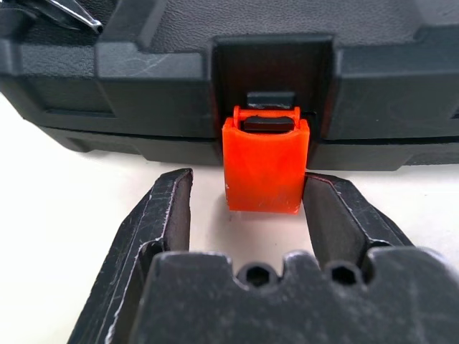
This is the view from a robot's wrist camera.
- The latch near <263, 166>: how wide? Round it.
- approx. 1 inch
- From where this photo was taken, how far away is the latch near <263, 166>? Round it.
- approx. 4 inches
